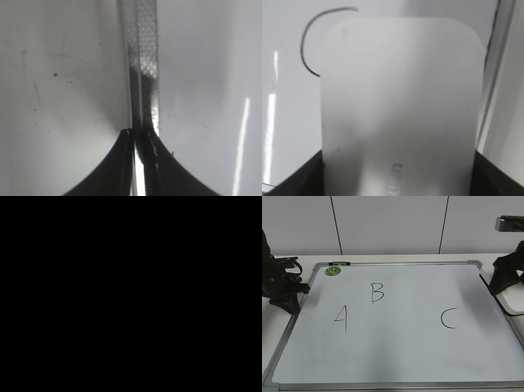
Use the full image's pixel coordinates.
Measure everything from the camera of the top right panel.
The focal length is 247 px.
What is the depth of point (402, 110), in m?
0.09
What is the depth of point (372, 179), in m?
0.10
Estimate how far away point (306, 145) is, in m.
0.29
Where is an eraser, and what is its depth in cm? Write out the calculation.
Location: (399, 131)
Edge pixels: (322, 129), (476, 129)
Size in pixels = 476 − 322 = 154 px
Physical size ≈ 5.9 cm
Distance from the camera = focal length × physical size / size in pixels = 247 × 5.9 / 154 = 9.5 cm
